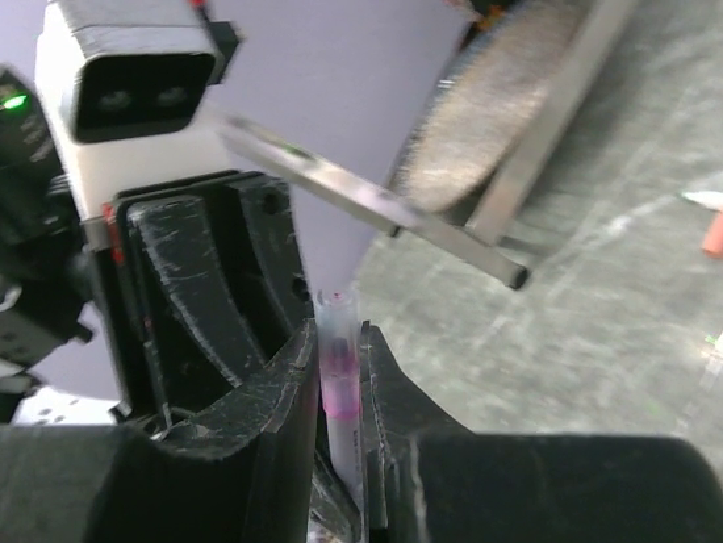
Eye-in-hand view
- pixel column 253, row 186 distance to camera (centimeters): 18.1
- farther from lens, pixel column 303, row 117 or pixel column 120, row 212: pixel column 303, row 117
- pixel column 321, row 174 distance to camera (centimeters): 41.1
- dist pixel column 303, row 117 to pixel column 710, row 178 (centimeters): 51.0
- pixel column 250, row 55 behind pixel column 710, row 178 (depth) (centimeters): 32.6
- pixel column 192, row 182 depth estimate (centimeters): 18.6
- Euclidean pixel column 321, row 174–pixel column 253, row 186 (centimeters): 23.5
